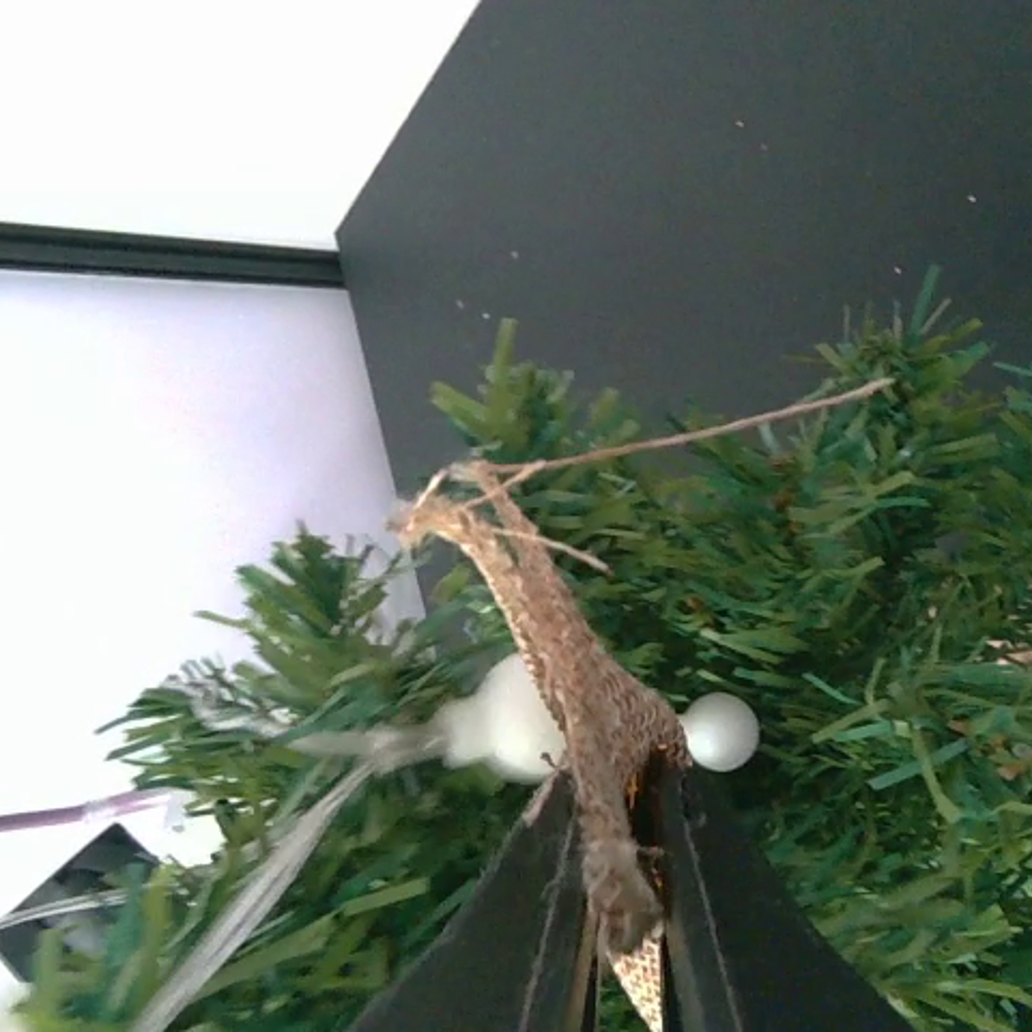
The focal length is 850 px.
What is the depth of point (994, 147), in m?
0.343
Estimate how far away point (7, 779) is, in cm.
61.6
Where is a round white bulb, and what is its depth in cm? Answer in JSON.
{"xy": [717, 721], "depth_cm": 16.7}
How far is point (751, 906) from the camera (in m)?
0.062
